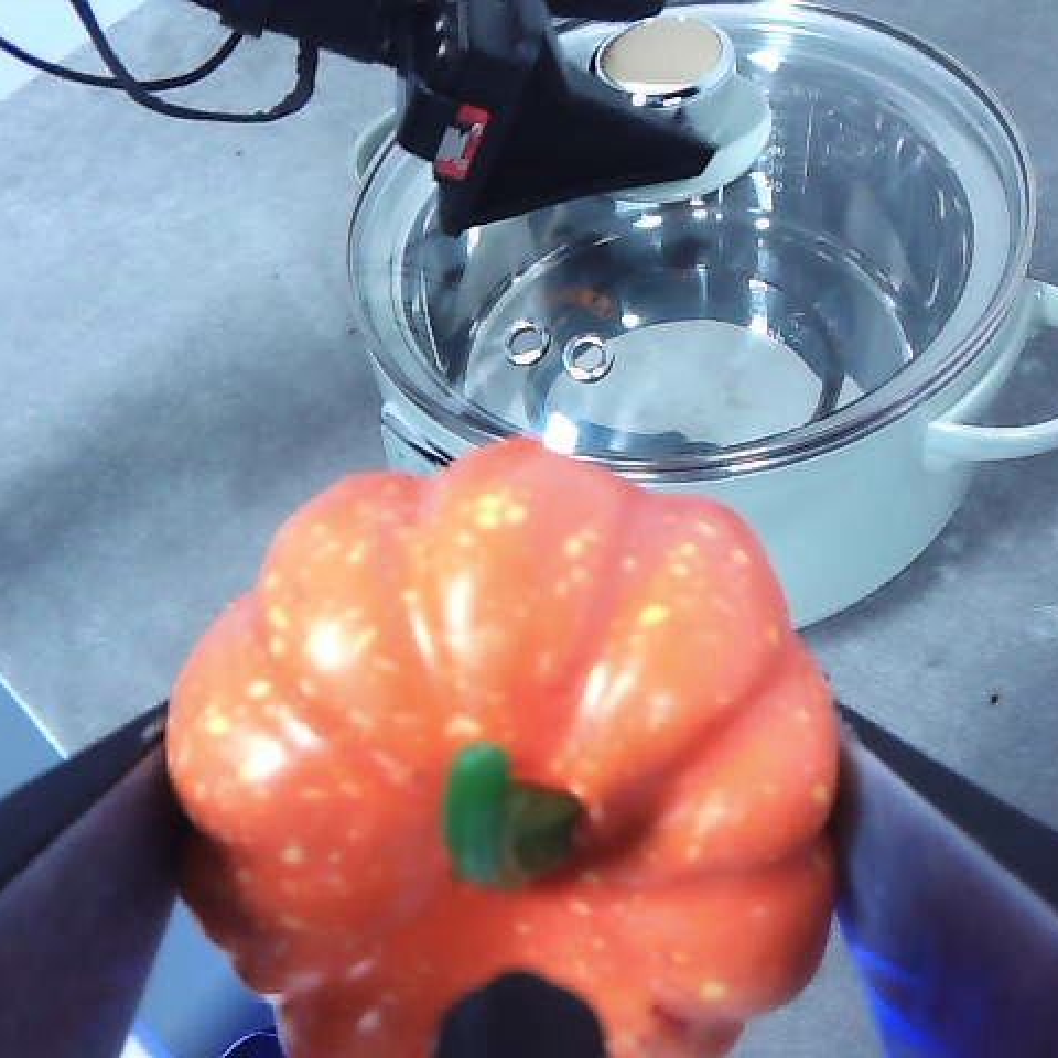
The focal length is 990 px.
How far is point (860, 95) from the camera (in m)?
0.395
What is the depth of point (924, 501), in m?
0.350
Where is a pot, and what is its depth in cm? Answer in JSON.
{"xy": [783, 342], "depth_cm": 47.6}
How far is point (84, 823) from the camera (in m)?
0.099
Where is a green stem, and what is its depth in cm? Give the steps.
Pixel: (510, 832)
Edge pixels: (444, 804), (571, 832)
Size in pixels = sqrt((571 - 444)^2 + (832 - 804)^2) = 130 px
Real size: about 1.3 cm
Depth = focal length * real size / size in pixels = 990 * 1.3 / 130 = 9.9 cm
